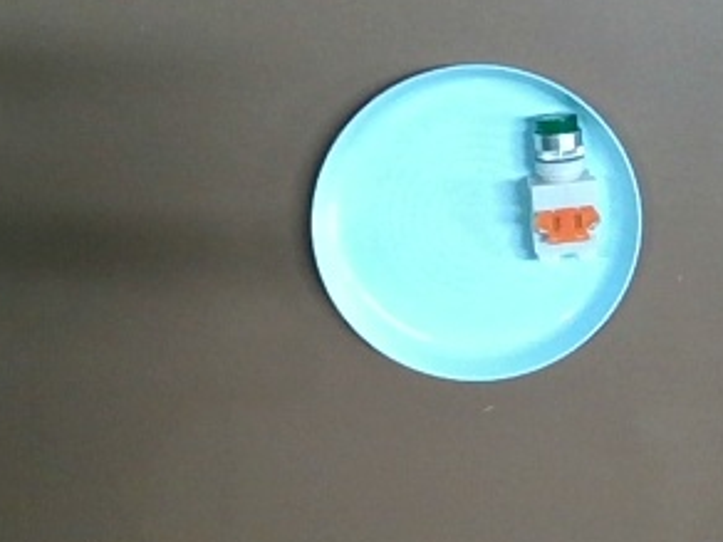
How far away from the viewer does pixel x=102, y=285 sit? about 58.1 cm
Along the viewing direction, how far away is pixel x=144, y=352? about 59.3 cm
distance camera pixel x=548, y=134 about 50.5 cm
